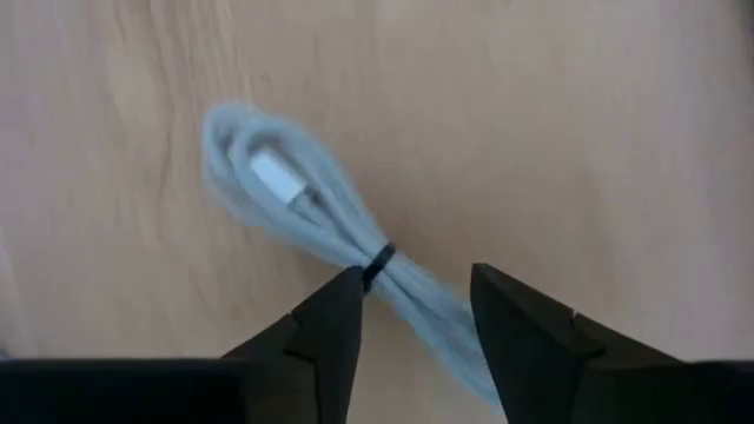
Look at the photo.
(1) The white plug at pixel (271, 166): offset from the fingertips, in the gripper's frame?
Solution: Left by 0.045 m, up by 0.027 m, forward by 0.024 m
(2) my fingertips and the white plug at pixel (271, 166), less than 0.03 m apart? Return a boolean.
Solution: False
